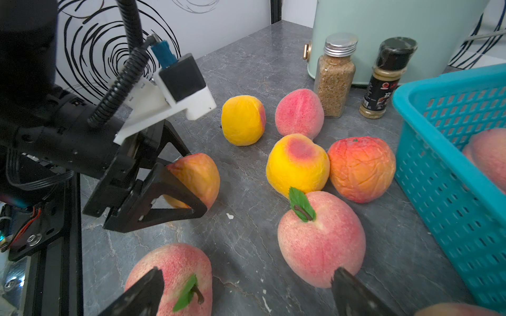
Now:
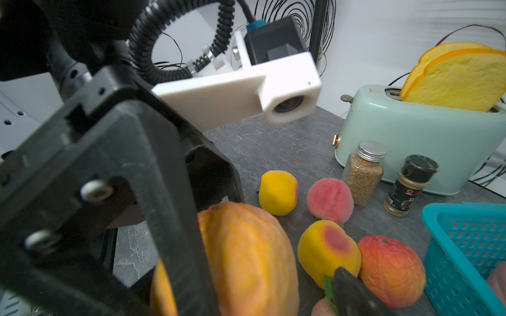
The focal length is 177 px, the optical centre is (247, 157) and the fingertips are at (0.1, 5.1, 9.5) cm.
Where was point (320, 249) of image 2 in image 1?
[285, 163]
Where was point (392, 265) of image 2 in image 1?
[360, 160]
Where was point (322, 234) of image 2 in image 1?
[286, 148]
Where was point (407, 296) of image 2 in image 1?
[376, 187]
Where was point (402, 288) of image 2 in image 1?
[370, 180]
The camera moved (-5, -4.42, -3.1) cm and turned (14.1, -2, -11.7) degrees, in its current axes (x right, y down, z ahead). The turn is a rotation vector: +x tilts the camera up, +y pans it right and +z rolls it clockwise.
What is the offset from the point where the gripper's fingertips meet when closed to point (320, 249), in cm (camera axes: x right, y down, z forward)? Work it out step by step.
Match in image 1: (285, 163)
Lens distortion: small
Without the rotation = (285, 163) rotated by (-14.1, 2, 11.7) degrees = (287, 217)
Shift in x = 287 - 320 = -33 px
Pixels from centre = 287 - 247 = 40 px
Depth = (focal length * move right - pixels from centre * move ahead) / shift = (177 * (-5) - 40 * (-3.1)) / (-33) = (-885 - (-124)) / (-33) = -761 / (-33) = 23.1 cm
Right of the camera ≈ 9.6 cm
Down from the camera ≈ 11.2 cm
Offset = (right, down, depth) - fingertips = (9.6, 11.2, 23.1) - (0.1, 5.1, 9.5) = (9.5, 6.1, 13.6) cm
Would the fingertips close on that exact spot? no
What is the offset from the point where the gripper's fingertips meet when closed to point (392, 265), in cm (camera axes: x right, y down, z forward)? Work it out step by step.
Match in image 1: (360, 160)
Lens distortion: small, but non-square pixels can throw off triangulation
Depth ≈ 20.6 cm
Right of the camera ≈ 16.9 cm
Down from the camera ≈ 11.8 cm
Offset = (right, down, depth) - fingertips = (16.9, 11.8, 20.6) - (0.1, 5.1, 9.5) = (16.8, 6.7, 11.1) cm
Would the fingertips close on that exact spot? no
